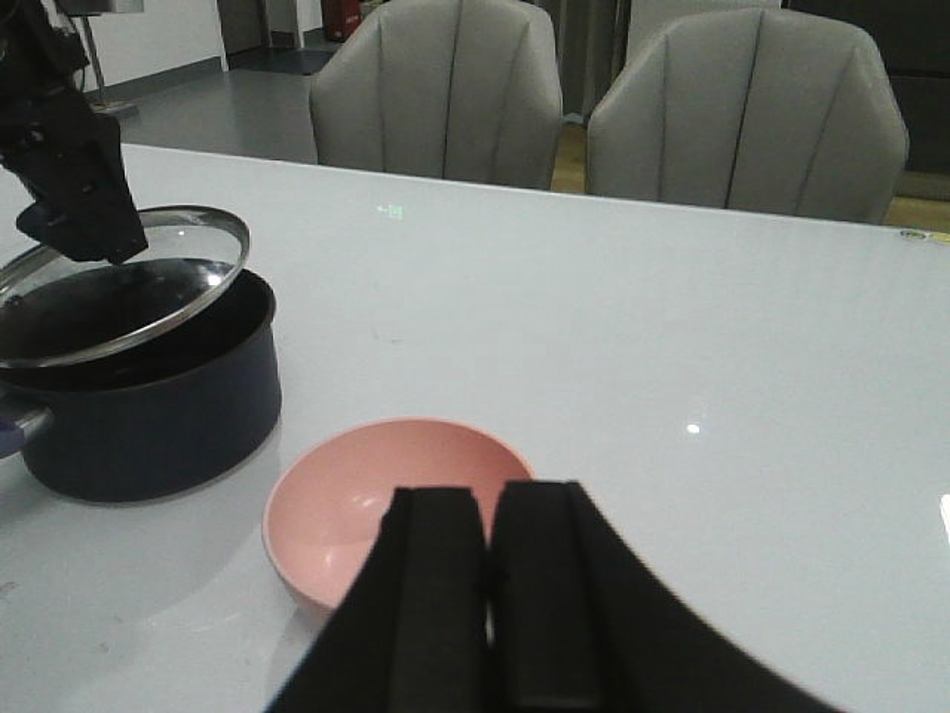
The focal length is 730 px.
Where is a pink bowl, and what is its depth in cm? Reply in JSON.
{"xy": [328, 504], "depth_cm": 38.6}
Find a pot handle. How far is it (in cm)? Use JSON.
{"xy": [24, 419], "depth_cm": 37.7}
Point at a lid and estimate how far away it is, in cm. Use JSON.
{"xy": [67, 312], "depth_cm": 43.3}
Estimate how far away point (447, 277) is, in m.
0.699
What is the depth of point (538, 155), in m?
1.263
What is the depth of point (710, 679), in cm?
6.4
